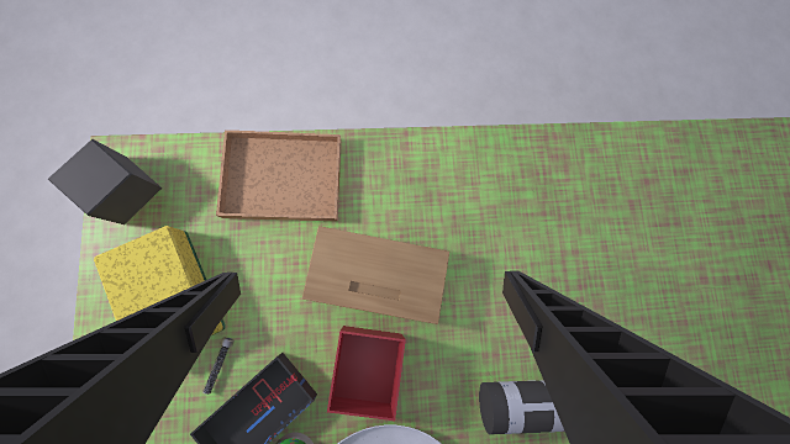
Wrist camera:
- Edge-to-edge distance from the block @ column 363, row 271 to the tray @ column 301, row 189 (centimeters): 1.0
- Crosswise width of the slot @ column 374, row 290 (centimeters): 1.0
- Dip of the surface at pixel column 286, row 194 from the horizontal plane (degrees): 0
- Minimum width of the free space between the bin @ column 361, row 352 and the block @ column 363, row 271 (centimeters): 1.8
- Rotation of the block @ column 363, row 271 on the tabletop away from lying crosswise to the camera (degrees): 11
